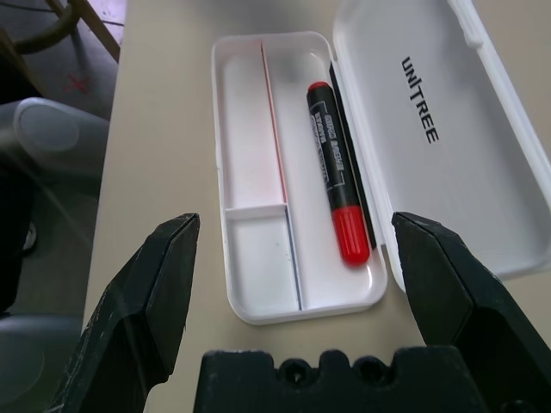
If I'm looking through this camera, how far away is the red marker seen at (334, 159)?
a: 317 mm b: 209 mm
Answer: b
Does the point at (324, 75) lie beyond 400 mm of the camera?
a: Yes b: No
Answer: b
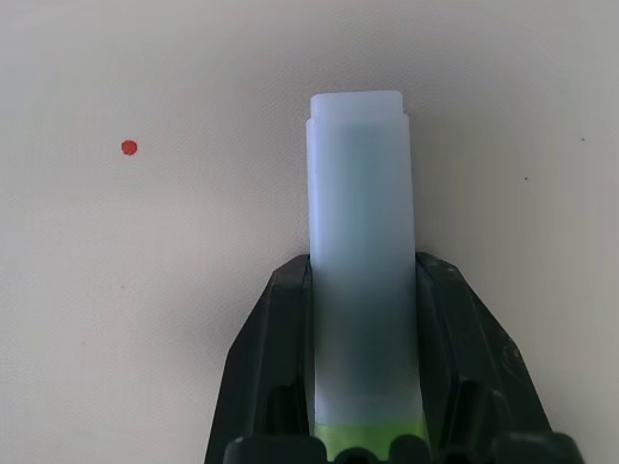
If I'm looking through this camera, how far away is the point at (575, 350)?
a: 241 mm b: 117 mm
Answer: b
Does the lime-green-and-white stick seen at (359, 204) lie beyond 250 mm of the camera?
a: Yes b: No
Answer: b
